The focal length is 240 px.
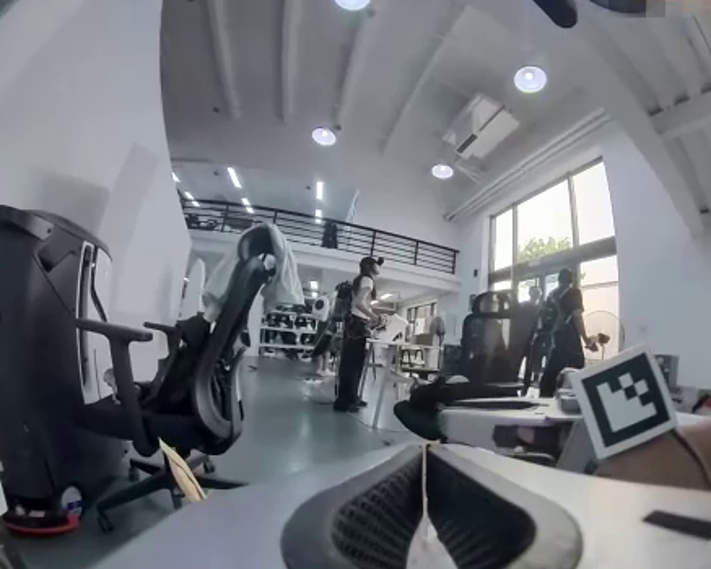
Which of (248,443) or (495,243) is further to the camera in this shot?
(495,243)

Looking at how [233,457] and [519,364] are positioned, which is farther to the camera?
[233,457]

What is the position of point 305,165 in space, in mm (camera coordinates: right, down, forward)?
(-1378, -3082, 6333)

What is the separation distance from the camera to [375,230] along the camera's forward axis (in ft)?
20.704

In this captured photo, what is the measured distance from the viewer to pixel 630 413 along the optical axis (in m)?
0.081

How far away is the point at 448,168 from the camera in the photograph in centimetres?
526.3

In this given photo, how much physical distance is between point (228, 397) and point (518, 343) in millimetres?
1365

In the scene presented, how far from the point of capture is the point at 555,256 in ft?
12.151

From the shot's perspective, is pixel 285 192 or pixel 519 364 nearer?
pixel 519 364

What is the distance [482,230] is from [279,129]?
5.743 metres

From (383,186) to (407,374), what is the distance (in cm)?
604.5

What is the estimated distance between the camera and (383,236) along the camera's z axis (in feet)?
20.841

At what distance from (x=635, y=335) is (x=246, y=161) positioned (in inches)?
339.29

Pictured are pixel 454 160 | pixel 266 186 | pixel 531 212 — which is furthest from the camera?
pixel 266 186

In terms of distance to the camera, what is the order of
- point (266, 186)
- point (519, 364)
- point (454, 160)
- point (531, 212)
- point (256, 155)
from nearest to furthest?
point (519, 364), point (531, 212), point (454, 160), point (256, 155), point (266, 186)

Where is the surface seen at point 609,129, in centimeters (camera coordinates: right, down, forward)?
(388.5, -285.4, 240.3)

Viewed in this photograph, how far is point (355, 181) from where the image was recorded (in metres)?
6.463

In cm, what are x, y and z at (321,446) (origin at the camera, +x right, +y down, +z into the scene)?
(-29.2, 112.1, 154.1)

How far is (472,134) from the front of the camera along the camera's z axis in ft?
12.986

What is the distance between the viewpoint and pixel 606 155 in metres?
2.508

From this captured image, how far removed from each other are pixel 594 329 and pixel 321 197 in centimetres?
703.3

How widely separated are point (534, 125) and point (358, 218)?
4.647 meters

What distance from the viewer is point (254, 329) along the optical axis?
557.0 centimetres
